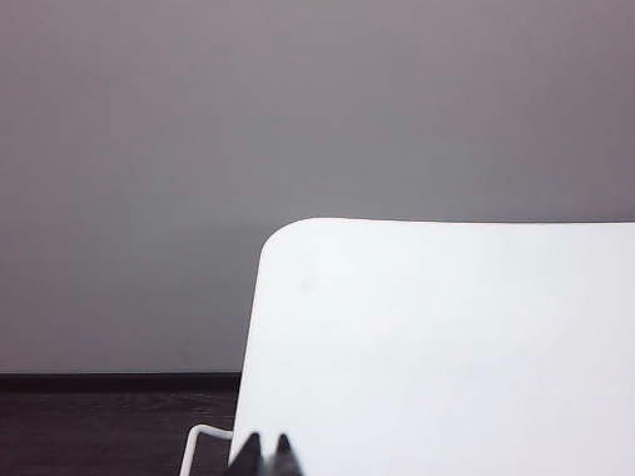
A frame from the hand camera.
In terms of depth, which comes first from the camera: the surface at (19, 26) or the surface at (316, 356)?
the surface at (316, 356)
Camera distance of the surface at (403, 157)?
32.0 in
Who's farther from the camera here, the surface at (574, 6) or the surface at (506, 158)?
the surface at (506, 158)
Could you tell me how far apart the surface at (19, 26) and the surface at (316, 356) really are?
24.1 in
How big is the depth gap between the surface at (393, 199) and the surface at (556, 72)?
5.3 in
